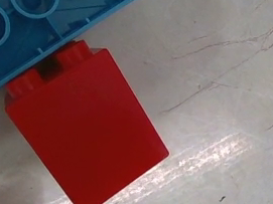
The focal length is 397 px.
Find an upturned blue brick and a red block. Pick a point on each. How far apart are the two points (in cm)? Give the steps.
Upturned blue brick: pixel (18, 6), depth: about 10.7 cm
Red block: pixel (86, 126), depth: about 11.1 cm
Offset in the image plane: about 3.7 cm
Depth offset = 11.1 - 10.7 = 0.4 cm
Total distance = sqrt(offset in the image plane^2 + depth offset^2) = sqrt(3.7^2 + 0.4^2) = 3.7 cm
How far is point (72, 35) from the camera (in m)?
0.11
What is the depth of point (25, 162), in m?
0.14
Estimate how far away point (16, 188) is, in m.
0.14
